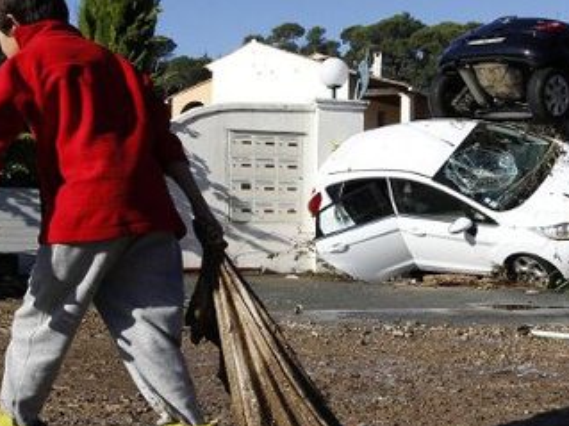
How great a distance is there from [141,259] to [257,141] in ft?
42.1

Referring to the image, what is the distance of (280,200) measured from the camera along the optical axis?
56.2 ft

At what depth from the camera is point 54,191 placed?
4.30 metres

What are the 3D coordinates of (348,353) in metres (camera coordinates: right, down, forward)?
(0.42, 0.92, 8.31)

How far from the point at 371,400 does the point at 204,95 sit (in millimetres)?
38633

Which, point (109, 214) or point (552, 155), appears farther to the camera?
point (552, 155)

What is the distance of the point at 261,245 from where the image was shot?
16.9m

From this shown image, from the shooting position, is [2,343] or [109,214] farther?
[2,343]

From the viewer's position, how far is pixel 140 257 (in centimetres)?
428

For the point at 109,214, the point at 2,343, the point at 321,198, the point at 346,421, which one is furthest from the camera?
the point at 321,198

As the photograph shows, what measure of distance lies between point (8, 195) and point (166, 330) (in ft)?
38.0

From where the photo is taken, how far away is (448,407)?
6.38 metres

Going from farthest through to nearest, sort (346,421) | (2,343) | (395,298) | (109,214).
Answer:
1. (395,298)
2. (2,343)
3. (346,421)
4. (109,214)

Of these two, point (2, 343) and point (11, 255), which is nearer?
point (2, 343)

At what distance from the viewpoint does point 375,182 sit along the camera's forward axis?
14451 millimetres

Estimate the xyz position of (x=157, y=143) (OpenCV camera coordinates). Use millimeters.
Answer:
(-435, -239, 4418)

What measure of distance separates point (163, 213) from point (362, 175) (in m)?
10.4

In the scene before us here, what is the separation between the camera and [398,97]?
120 feet

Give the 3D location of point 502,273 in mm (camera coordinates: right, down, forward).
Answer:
(2359, 657, 13664)

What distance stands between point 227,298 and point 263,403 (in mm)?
397

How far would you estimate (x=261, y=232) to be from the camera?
55.7ft

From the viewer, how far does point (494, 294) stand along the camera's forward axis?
41.9 feet

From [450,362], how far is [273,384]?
3791 millimetres
